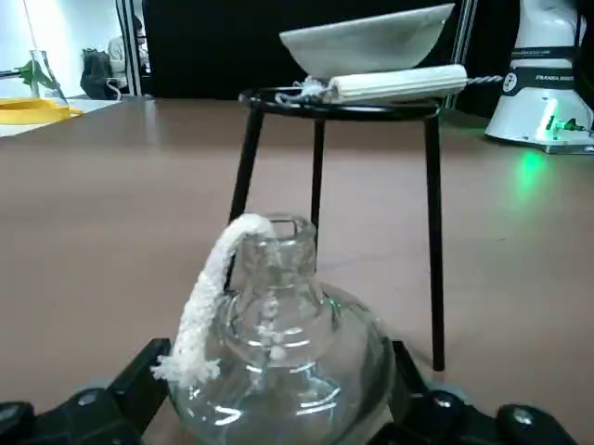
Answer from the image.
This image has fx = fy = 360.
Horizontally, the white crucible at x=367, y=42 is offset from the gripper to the right.
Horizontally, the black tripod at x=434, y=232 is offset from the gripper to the right.
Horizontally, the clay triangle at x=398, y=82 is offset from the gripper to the right.
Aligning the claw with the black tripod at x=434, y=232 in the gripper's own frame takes 6.8 centimetres to the right and 4.8 centimetres up.
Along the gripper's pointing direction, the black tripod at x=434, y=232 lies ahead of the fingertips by 0.8 centimetres.
